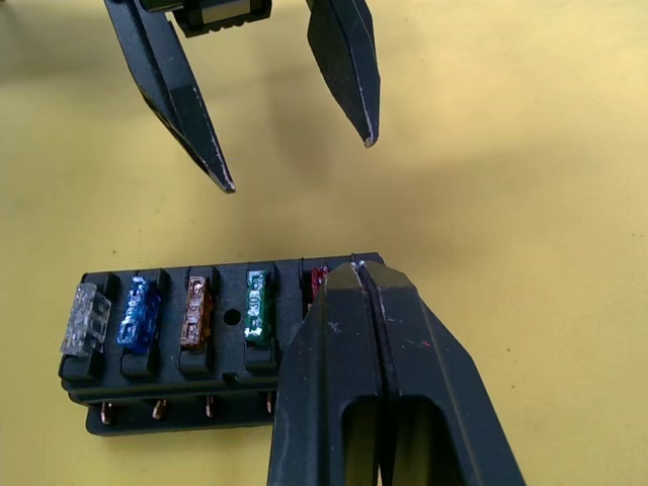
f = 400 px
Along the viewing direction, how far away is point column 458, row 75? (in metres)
0.199 m.
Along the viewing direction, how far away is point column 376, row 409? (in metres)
0.057 m.
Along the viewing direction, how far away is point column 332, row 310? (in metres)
0.071 m.
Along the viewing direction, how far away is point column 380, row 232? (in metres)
0.154 m.
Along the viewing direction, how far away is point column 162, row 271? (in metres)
0.121 m.
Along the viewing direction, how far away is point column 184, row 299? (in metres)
0.119 m.
